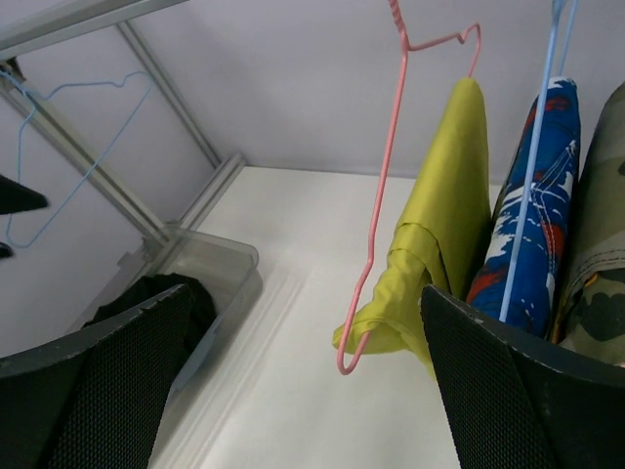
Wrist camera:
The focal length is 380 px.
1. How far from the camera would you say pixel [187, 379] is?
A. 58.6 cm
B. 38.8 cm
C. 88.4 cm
A. 58.6 cm
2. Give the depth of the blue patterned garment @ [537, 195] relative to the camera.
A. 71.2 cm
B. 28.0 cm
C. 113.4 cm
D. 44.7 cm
B. 28.0 cm
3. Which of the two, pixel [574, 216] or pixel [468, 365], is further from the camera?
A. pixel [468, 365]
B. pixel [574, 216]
B. pixel [574, 216]
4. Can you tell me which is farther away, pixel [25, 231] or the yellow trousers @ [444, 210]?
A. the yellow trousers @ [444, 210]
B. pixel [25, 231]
B. pixel [25, 231]
